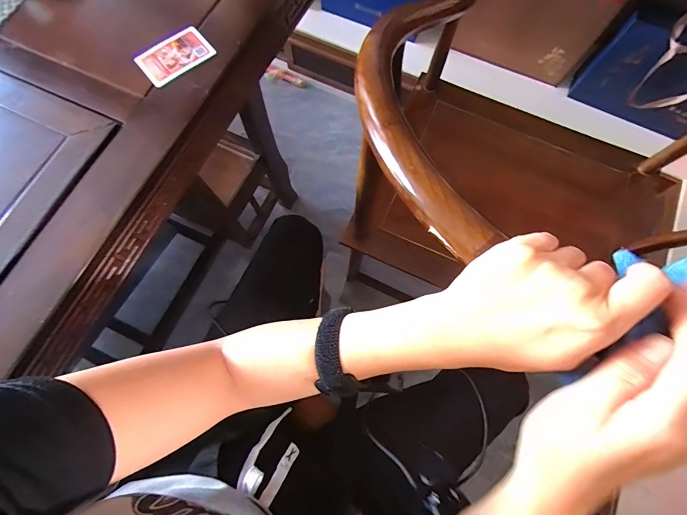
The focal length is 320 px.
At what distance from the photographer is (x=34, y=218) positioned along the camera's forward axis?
0.355 meters

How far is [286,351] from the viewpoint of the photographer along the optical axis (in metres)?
0.275

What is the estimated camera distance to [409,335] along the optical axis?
238mm

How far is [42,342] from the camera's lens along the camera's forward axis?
33.2 cm

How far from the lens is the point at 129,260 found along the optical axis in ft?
1.360

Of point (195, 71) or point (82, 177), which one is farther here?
point (195, 71)

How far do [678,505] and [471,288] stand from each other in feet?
3.317

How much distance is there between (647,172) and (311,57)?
3.627 feet

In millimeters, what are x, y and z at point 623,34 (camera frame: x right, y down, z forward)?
(713, -570, 822)

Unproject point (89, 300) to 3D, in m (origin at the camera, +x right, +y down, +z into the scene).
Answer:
(-0.297, 0.050, 0.377)

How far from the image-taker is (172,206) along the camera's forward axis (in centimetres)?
44.6

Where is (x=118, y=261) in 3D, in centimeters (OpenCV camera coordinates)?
(-27.5, 0.5, 39.4)

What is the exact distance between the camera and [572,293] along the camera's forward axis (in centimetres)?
18.0

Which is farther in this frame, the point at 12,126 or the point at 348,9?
the point at 348,9

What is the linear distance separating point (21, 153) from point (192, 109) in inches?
7.74

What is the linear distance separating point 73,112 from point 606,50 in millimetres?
1202

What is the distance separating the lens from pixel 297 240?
0.608 meters

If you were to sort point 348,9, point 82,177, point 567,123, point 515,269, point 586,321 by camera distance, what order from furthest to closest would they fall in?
point 348,9, point 567,123, point 82,177, point 515,269, point 586,321

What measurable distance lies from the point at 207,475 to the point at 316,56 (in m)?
1.343

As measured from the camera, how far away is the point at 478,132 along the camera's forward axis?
76.7cm

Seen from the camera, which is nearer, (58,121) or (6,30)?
(58,121)

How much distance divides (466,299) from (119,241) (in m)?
0.381

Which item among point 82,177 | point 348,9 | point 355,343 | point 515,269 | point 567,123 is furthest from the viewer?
point 348,9
